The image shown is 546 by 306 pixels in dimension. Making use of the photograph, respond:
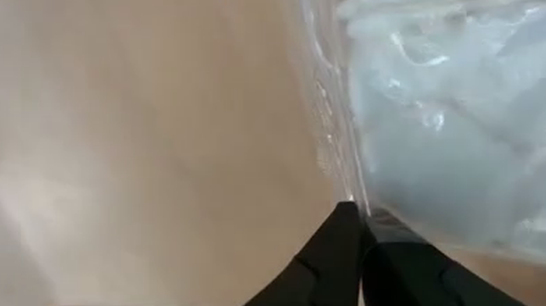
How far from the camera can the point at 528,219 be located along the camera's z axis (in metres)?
0.12

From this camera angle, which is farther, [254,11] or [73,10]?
[73,10]

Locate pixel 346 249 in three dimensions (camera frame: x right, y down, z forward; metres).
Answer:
(0.013, 0.017, 0.078)

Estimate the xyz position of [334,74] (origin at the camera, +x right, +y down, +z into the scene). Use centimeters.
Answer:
(1.9, -2.4, 13.7)

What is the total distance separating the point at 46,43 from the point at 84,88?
1.01 inches

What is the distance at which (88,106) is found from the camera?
0.20m

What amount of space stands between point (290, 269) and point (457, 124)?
72mm

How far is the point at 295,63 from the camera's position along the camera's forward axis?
0.14 m

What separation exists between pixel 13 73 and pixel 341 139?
0.539 ft

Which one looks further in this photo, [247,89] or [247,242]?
[247,242]

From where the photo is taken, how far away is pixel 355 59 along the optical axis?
12.9cm

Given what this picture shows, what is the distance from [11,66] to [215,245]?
0.13m

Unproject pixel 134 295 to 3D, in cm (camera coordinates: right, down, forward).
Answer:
(-6.8, 7.0, 23.1)

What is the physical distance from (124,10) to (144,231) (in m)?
0.10

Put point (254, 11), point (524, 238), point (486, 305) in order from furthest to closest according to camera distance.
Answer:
1. point (254, 11)
2. point (524, 238)
3. point (486, 305)

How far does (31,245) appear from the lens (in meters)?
0.26

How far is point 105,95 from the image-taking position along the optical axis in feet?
0.64

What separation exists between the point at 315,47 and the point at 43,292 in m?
0.23

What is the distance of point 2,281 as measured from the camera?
0.29m

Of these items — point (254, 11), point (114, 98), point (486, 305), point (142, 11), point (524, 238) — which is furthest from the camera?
point (114, 98)

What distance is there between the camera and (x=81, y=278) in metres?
0.25

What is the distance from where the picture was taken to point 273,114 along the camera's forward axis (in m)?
0.16

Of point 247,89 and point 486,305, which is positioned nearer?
point 486,305
